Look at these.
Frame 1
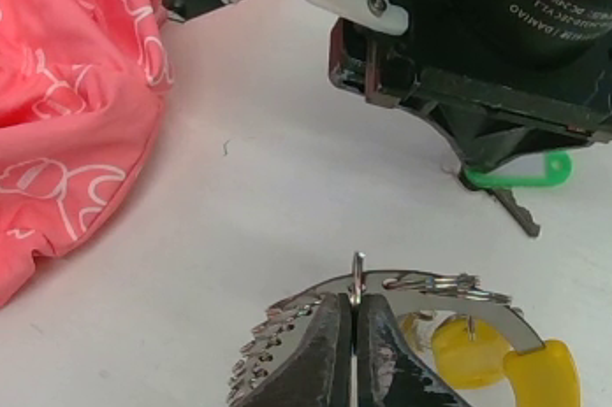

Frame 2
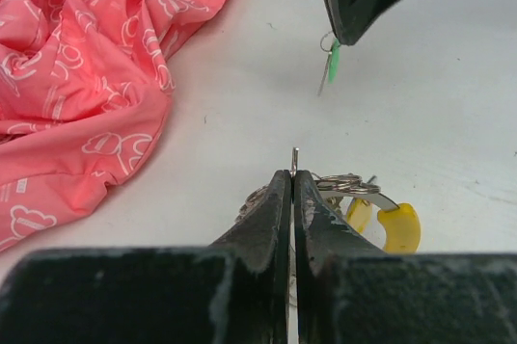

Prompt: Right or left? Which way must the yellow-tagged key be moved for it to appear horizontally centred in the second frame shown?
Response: left

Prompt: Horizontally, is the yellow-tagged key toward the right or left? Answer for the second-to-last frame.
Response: right

